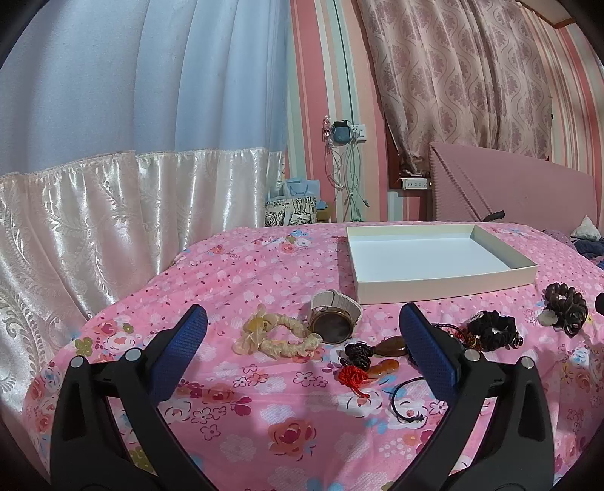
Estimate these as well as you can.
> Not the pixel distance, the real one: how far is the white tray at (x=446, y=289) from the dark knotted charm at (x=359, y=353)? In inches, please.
about 6.0 inches
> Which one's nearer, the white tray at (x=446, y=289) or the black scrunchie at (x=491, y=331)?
the black scrunchie
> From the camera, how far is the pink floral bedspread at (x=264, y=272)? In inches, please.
about 14.7 inches
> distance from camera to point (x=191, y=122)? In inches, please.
about 20.4 inches
